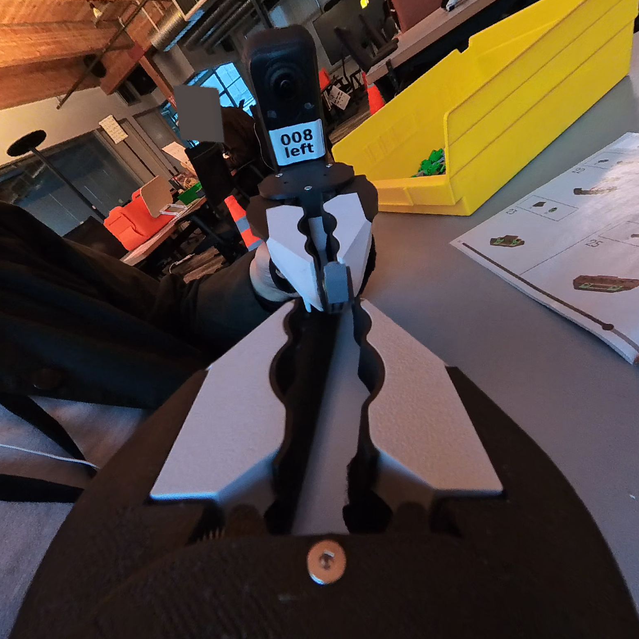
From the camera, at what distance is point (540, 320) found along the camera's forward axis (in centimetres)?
20.4

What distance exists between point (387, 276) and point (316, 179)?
0.436 ft

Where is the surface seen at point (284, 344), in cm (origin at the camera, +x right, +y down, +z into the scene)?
(-1.1, 0.8, 10.6)

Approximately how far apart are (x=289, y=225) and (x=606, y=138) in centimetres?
32.2

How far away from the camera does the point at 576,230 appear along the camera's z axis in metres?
0.241

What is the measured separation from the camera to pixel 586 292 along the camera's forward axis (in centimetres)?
19.6

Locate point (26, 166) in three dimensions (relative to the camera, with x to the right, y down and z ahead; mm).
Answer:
(-4057, -2121, 4852)

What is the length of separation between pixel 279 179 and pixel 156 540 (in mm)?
252

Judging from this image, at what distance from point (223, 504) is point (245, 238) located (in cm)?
162.3

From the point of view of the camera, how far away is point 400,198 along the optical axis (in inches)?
15.13

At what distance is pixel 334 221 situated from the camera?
8.27 inches

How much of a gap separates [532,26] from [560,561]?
23.22 inches

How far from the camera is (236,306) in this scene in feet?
1.205

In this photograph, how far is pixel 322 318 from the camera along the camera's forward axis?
319 millimetres

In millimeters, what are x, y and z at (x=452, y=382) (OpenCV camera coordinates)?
(36, 17, 88)

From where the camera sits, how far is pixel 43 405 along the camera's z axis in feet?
0.855

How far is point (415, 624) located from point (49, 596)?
5.4 cm

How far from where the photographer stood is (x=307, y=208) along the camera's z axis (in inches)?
9.65
